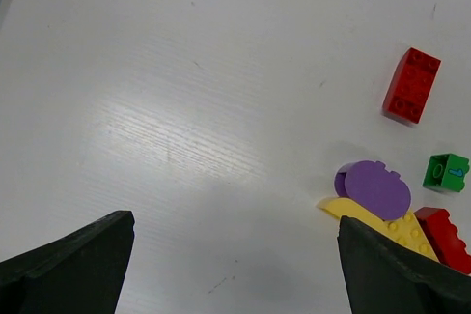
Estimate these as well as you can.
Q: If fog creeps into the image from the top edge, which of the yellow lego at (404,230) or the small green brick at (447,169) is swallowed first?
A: the small green brick
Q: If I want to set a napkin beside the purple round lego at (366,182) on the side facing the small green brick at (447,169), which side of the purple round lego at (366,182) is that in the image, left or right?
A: right
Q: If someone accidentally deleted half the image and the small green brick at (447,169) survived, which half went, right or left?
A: left
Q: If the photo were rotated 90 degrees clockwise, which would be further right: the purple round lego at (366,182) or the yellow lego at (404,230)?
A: the purple round lego
